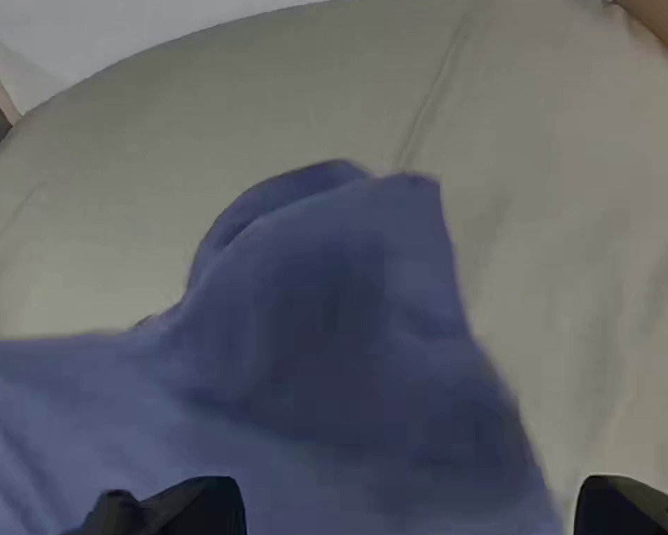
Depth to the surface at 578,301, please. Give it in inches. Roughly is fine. 7 inches
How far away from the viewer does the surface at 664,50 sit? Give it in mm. 368 millimetres
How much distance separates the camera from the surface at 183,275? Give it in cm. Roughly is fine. 25 centimetres
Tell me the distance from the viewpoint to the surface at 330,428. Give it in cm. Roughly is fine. 19 centimetres
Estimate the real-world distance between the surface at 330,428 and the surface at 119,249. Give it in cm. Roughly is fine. 22 centimetres
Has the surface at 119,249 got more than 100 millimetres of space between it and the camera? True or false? true
